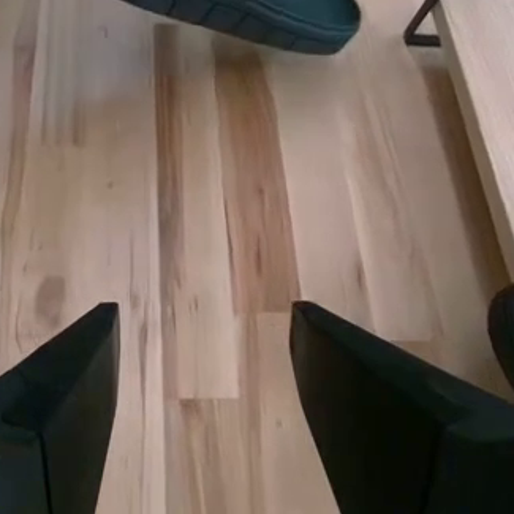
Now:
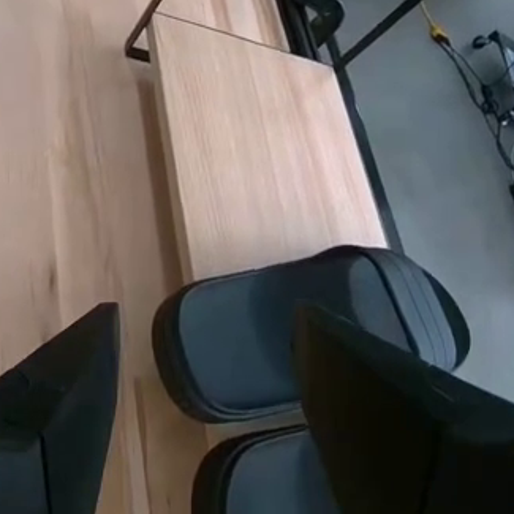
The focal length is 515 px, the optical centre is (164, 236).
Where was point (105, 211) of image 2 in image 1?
[404, 203]
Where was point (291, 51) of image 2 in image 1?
out of view
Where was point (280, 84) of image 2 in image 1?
out of view
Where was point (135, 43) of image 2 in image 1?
[417, 29]
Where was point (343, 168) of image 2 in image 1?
out of view
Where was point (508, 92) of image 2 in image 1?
out of view
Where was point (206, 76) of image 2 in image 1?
[510, 47]
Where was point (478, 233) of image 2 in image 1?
out of view
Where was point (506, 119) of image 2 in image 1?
out of view
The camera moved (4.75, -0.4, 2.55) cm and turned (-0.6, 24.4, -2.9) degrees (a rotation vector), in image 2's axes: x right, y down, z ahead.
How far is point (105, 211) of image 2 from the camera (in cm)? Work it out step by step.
Same point in image 1: (404, 203)
Lens distortion: small
Without the rotation = (404, 203) rotated by (0.6, -24.4, 2.9) degrees = (171, 207)
Shift in x = 171 - 105 = 66 px
Pixels from centre = 171 - 164 = 7 px
Depth = (focal length * move right - pixels from centre * move ahead) / shift = (515 * 4.75 - 7 * 2.55) / 66 = (2446.25 - 17.85) / 66 = 2428.4 / 66 = 36.8 cm
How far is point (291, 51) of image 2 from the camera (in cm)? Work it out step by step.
Same point in image 1: out of view, so can't triangulate
Depth ≈ 54.6 cm
